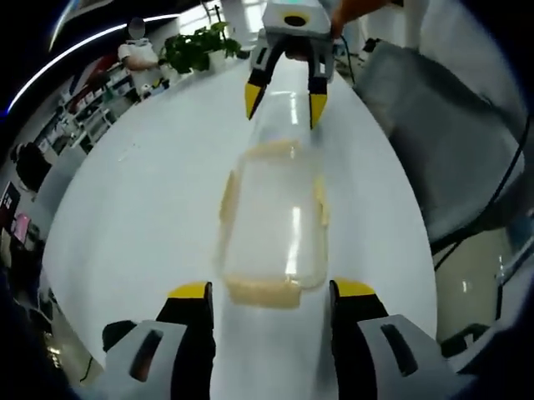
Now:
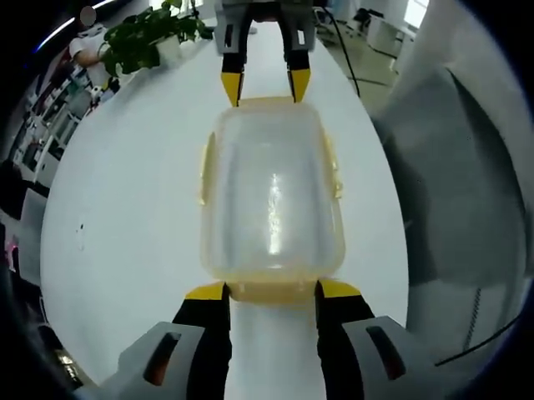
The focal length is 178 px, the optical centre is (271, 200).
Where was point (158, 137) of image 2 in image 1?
[214, 96]
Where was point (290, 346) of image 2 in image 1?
[300, 164]
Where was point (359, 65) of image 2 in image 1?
[368, 92]
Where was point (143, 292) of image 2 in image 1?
[186, 152]
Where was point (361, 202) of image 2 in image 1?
[341, 108]
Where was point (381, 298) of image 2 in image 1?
[369, 145]
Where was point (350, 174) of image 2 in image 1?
[334, 100]
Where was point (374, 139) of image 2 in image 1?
[351, 91]
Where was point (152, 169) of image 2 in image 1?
[210, 105]
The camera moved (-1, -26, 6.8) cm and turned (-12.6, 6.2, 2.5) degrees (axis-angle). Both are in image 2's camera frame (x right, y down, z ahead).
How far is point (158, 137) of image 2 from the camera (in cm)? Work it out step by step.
In image 1: (214, 96)
Lens distortion: too large to triangulate
Depth ≈ 26.2 cm
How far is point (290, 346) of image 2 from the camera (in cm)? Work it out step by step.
In image 1: (300, 164)
Lens distortion: too large to triangulate
Depth ≈ 14.7 cm
